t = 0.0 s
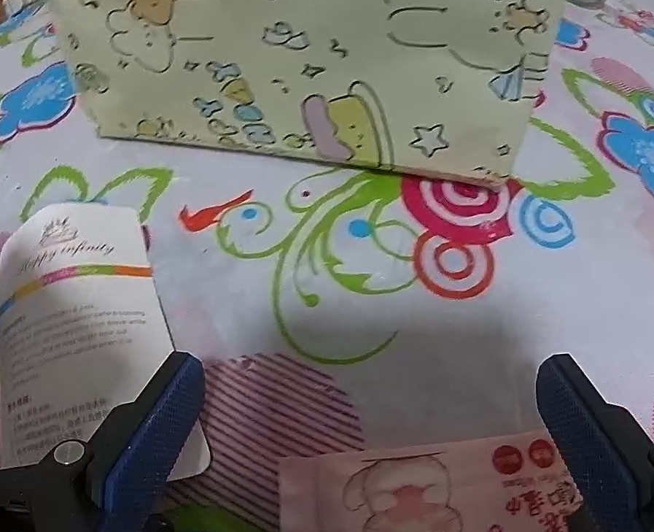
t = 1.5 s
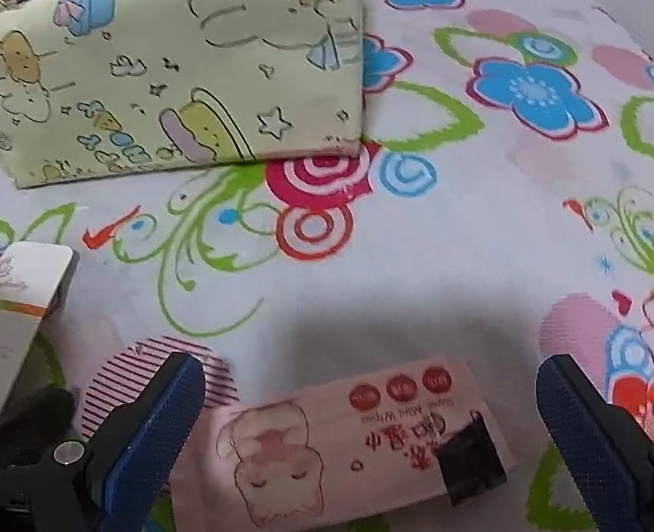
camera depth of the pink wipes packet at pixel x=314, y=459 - 111 mm
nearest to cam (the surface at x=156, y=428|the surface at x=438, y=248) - the surface at x=156, y=428
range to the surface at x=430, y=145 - 196 mm
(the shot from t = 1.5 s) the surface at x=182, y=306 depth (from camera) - 156 mm
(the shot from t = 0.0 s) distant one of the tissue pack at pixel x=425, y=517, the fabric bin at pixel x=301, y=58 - the fabric bin
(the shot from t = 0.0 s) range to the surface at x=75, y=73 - 163 mm
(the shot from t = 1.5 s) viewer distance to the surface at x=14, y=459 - 99 mm
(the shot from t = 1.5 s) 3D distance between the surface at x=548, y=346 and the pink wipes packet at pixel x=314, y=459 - 82 mm
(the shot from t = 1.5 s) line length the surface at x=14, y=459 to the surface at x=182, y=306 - 82 mm
